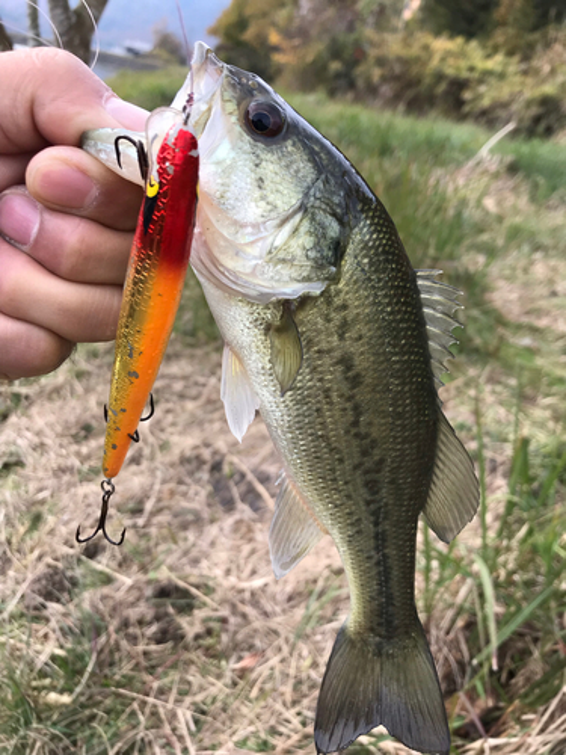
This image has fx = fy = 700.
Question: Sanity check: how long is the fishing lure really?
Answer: 4.4 inches

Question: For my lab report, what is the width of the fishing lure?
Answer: 0.6 inches

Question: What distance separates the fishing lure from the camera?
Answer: 7.1 inches

